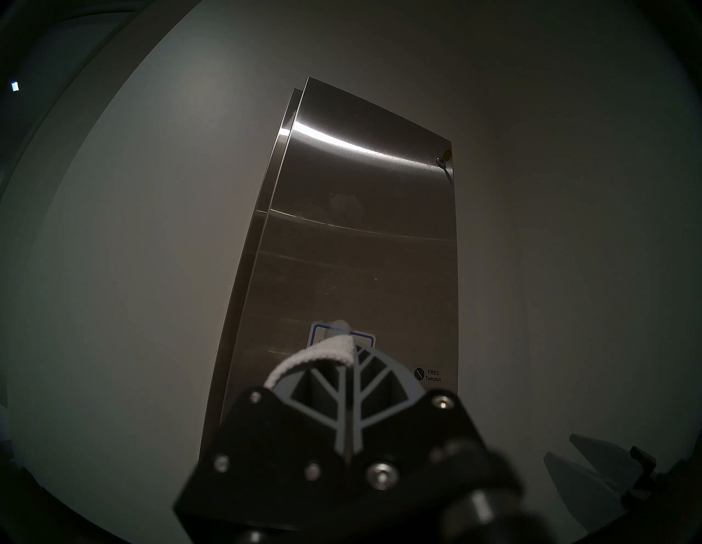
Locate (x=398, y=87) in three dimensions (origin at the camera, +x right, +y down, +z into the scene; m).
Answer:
(0.115, -0.445, 0.594)

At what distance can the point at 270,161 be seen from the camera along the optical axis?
377mm

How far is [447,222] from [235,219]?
1.098ft

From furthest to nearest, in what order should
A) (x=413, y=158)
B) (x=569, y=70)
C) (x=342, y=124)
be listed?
(x=569, y=70), (x=413, y=158), (x=342, y=124)

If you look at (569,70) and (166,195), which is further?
(569,70)

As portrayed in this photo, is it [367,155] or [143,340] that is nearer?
[143,340]

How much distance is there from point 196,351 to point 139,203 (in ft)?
0.690

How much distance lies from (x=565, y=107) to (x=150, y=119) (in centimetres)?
88.8

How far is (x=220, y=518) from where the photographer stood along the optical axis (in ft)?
0.143

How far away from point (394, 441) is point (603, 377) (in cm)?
63.3

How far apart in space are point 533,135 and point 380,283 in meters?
0.641

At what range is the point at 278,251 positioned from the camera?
319 mm

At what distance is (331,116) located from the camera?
1.344 feet

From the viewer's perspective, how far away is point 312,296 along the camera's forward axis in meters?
0.321

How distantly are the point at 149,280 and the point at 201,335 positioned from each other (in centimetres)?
9.5

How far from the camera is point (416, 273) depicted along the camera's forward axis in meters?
0.391

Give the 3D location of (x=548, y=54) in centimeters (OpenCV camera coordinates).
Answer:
(56.5, -62.6, 58.4)

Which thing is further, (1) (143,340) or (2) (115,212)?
(2) (115,212)

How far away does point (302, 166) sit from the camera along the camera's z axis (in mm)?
363

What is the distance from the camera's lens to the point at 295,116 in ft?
1.259

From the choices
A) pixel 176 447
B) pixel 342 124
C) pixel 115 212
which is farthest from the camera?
pixel 342 124

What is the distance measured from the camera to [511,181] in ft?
2.207

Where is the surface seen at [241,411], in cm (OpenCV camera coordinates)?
(-3.2, 4.1, 7.5)
